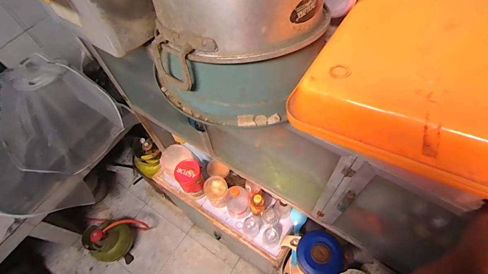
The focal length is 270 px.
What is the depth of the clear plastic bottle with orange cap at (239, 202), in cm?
104.7
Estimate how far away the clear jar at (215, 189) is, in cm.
110.3
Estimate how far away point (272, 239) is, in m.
0.978
